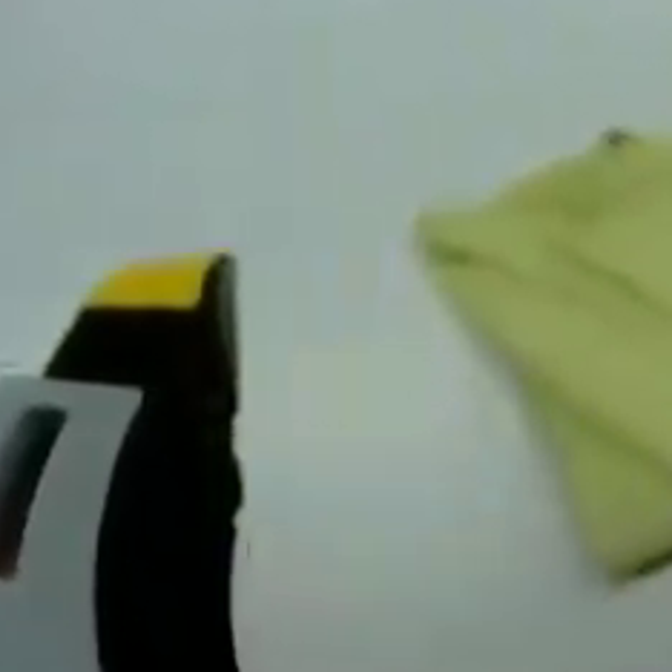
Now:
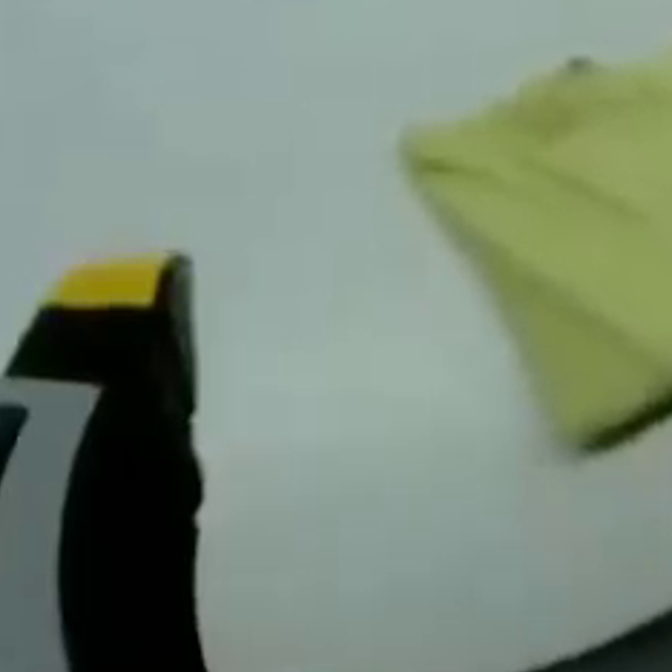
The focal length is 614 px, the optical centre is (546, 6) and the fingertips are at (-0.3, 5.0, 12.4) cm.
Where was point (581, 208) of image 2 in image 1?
[621, 307]
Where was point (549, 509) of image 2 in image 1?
[584, 635]
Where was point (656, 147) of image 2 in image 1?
out of view
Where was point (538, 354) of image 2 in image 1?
[568, 472]
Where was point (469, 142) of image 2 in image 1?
[495, 227]
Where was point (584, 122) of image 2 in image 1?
[623, 205]
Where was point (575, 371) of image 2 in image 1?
[609, 493]
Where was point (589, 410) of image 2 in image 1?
[626, 536]
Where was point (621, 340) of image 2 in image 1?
[659, 459]
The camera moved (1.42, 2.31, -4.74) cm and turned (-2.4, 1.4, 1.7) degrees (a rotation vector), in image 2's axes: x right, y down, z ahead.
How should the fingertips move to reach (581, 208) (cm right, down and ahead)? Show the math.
Match in image 1: (621, 307)
Lens distortion: too large to triangulate
Depth by eye ≈ 33.0 cm
Right of the camera ≈ 2.0 cm
Down from the camera ≈ 11.3 cm
Offset = (right, down, depth) - fingertips = (2.0, 11.3, 33.0) - (-0.3, 5.0, 12.4) = (2.3, 6.3, 20.6) cm
Would closing now pinch that exact spot? no
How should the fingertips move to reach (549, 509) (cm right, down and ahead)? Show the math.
Match in image 1: (584, 635)
Lens distortion: too large to triangulate
Depth by eye ≈ 19.3 cm
Right of the camera ≈ 0.1 cm
Down from the camera ≈ 21.2 cm
Offset = (right, down, depth) - fingertips = (0.1, 21.2, 19.3) - (-0.3, 5.0, 12.4) = (0.4, 16.2, 6.9) cm
Would closing now pinch that exact spot? no
